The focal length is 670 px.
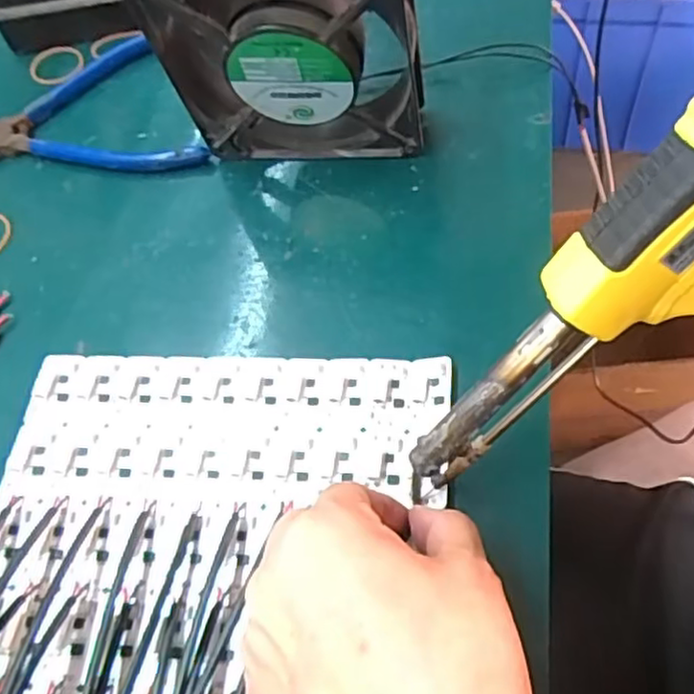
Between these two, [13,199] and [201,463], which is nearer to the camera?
[201,463]

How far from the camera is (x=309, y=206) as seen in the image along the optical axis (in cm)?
36.6

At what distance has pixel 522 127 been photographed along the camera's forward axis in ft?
1.20

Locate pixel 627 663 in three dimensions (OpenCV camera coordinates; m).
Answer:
(0.170, 0.190, 0.389)

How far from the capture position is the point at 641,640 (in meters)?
0.39

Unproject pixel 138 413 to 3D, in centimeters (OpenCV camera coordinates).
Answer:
(-9.2, 2.9, 32.4)

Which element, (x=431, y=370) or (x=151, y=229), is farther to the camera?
(x=151, y=229)

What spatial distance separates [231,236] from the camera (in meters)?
0.36

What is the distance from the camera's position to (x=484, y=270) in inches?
12.74

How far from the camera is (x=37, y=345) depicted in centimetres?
35.1

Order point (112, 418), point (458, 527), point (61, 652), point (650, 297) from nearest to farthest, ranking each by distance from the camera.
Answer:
point (650, 297) → point (458, 527) → point (61, 652) → point (112, 418)

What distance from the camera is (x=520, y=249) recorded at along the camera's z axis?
12.77 inches

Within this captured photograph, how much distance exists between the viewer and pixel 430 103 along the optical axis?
1.265 feet

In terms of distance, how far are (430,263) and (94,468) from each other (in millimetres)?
179

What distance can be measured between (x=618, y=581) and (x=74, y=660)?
0.30 m

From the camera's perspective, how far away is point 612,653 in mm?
395

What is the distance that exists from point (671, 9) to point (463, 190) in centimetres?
94.8

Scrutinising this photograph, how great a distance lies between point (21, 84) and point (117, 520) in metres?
0.30

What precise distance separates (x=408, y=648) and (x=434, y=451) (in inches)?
3.46

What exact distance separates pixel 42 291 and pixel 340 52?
194mm

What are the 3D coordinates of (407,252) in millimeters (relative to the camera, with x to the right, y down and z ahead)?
(33, -49, 341)

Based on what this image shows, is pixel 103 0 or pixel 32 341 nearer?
pixel 32 341

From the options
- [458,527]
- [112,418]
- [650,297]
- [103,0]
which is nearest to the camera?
[650,297]
